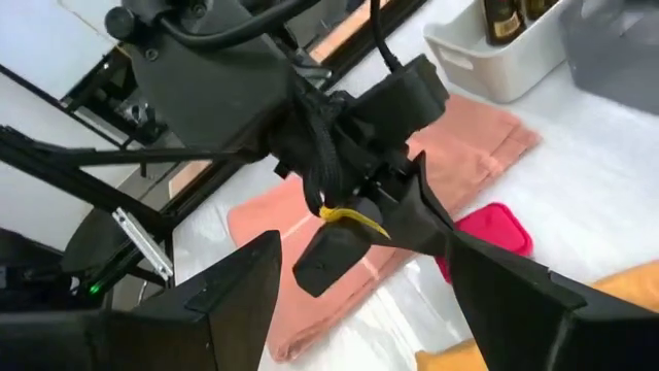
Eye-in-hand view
Suppose the left side of the image were blacked out. Would the part of the white bin at (x=495, y=71) be hidden?
no
To slide the white bin at (x=495, y=71) away from the centre of the photo, which side of it should I push, right or left?
left
